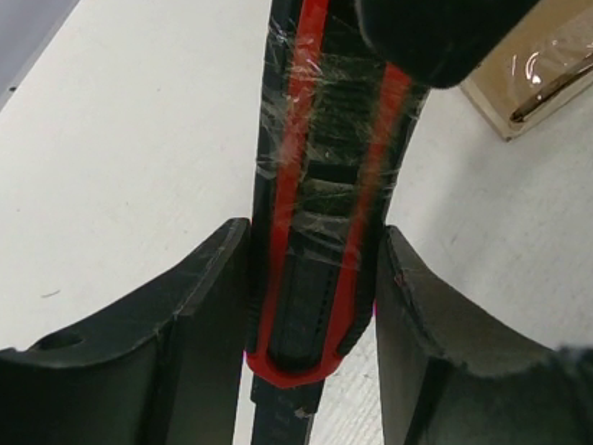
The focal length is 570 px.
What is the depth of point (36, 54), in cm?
45.4
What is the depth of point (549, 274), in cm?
30.3
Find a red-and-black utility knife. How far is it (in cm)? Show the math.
Position in the image: (338, 108)
Edge pixels: (258, 147), (400, 160)
Span in pixels = √((400 − 258)² + (160 − 147)²) = 143 px
True span ≈ 3.1 cm
Distance from the camera = focal length × true span ÷ span in pixels = 570 × 3.1 ÷ 143 = 12.4 cm
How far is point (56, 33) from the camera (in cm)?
43.9
